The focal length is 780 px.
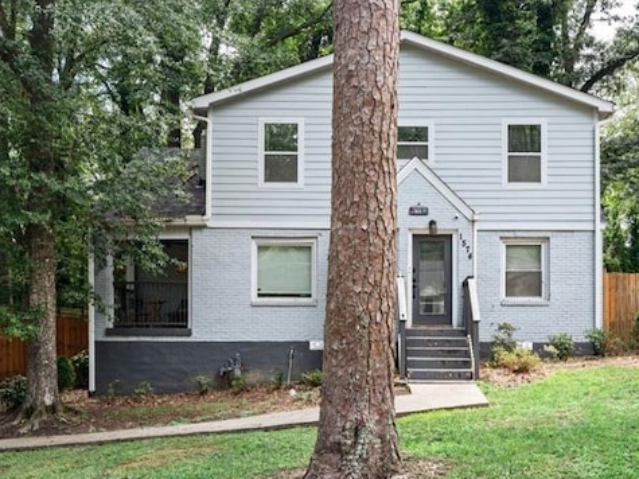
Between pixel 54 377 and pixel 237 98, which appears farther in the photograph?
pixel 237 98

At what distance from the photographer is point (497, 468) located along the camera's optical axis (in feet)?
20.2

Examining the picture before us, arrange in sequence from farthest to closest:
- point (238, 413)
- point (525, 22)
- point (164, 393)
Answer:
1. point (525, 22)
2. point (164, 393)
3. point (238, 413)

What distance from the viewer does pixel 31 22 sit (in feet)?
41.4

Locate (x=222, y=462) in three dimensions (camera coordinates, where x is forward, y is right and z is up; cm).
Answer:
(771, -94, -217)

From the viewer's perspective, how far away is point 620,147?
76.4ft

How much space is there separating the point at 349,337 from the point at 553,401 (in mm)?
5030

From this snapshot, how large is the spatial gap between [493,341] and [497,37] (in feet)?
39.0

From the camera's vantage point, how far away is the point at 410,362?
44.9 feet

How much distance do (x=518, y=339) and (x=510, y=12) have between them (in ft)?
39.8

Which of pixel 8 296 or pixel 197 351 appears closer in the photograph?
pixel 8 296

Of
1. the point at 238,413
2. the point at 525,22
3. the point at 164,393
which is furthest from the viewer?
the point at 525,22

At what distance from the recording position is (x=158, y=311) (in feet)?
51.3

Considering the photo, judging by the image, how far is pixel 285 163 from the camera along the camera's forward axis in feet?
50.8

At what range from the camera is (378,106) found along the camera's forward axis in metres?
6.16

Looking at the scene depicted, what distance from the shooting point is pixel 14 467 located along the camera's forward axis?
913 cm

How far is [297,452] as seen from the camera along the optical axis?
7849 mm

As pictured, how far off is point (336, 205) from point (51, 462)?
17.5 feet

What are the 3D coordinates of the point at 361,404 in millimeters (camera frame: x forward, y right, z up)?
(5896, 314, -1236)

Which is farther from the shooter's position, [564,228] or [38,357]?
[564,228]

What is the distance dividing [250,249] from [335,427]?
380 inches

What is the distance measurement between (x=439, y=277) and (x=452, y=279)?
274mm

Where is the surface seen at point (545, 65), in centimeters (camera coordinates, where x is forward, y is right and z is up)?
(2406, 701, 540)
